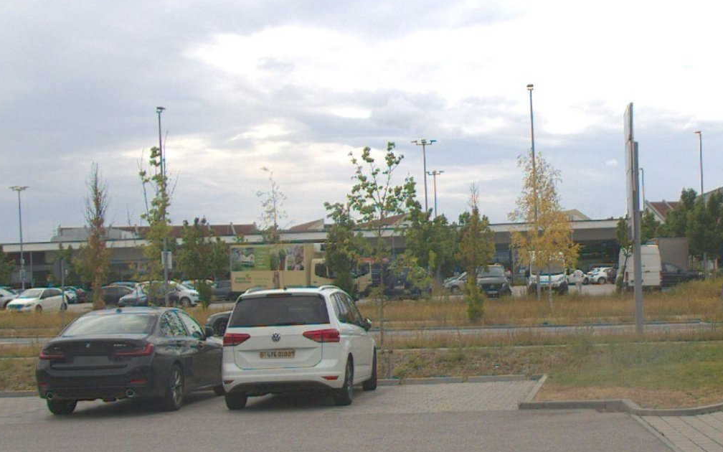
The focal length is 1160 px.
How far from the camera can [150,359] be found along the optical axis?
1628 cm

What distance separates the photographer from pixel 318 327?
1601 centimetres

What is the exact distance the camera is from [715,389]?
15.0 metres

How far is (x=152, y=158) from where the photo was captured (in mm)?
26437

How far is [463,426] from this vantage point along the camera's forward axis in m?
12.9

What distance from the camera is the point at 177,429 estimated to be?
1411 cm

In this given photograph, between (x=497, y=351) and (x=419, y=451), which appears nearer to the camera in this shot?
(x=419, y=451)

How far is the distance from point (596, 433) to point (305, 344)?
531 centimetres

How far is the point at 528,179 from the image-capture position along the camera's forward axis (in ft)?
175

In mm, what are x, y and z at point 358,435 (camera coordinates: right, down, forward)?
(-31, 2149, 12488)

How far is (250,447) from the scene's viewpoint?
38.9ft

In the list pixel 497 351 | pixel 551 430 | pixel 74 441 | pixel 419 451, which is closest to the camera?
pixel 419 451

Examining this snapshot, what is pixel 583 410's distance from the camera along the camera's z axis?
1405 cm

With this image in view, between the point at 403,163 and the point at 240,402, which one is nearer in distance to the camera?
the point at 240,402

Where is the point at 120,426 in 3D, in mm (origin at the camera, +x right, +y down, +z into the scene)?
(-3002, 2406, 14888)

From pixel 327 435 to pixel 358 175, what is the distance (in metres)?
12.1

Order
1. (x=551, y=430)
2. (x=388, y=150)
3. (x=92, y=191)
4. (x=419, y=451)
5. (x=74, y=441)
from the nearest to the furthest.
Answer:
(x=419, y=451) → (x=551, y=430) → (x=74, y=441) → (x=388, y=150) → (x=92, y=191)

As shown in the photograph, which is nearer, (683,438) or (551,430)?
(683,438)

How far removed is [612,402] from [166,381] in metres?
6.16

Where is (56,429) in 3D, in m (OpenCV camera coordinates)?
(-3.77, 2.42, 14.84)

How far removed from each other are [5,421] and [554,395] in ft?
24.9

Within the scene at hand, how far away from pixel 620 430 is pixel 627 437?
0.61 m

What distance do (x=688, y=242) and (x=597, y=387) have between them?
63.3 m
